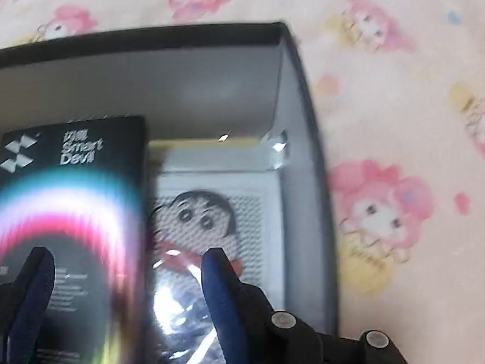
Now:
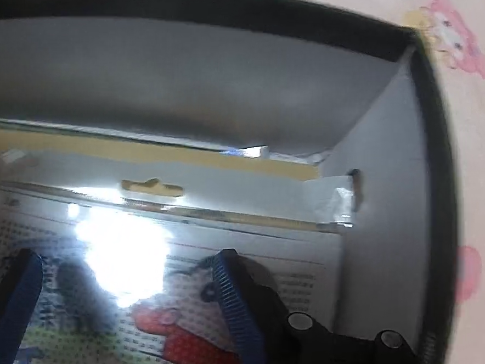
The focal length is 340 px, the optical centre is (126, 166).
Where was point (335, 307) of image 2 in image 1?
[284, 223]
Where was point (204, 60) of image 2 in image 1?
[160, 74]
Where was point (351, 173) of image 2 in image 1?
[282, 133]
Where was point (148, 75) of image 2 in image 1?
[129, 92]
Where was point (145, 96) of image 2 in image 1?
[130, 109]
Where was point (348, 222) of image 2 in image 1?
[282, 167]
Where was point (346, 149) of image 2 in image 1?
[278, 122]
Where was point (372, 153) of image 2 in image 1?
[288, 113]
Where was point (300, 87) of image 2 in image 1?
[225, 80]
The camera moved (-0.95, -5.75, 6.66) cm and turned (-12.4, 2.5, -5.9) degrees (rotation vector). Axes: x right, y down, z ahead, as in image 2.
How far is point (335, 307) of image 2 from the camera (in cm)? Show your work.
Match in image 1: (284, 223)
Lens distortion: too large to triangulate
Estimated depth ≈ 11.4 cm
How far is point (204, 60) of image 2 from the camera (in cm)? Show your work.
Match in image 1: (160, 74)
Lens distortion: too large to triangulate
Estimated depth ≈ 12.4 cm
